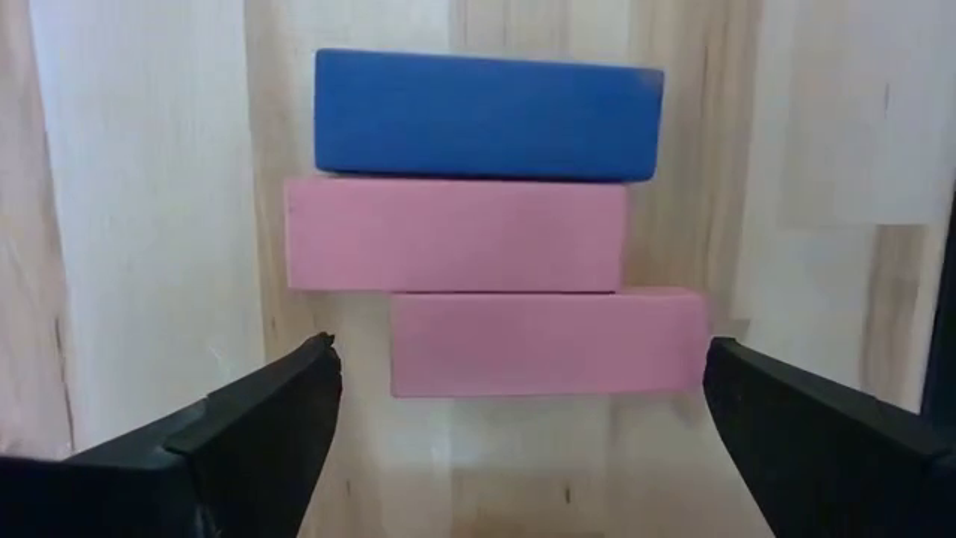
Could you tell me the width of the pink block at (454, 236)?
about 2.4 cm
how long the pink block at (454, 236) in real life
about 7.4 cm
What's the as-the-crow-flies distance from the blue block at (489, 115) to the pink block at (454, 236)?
about 2.7 cm
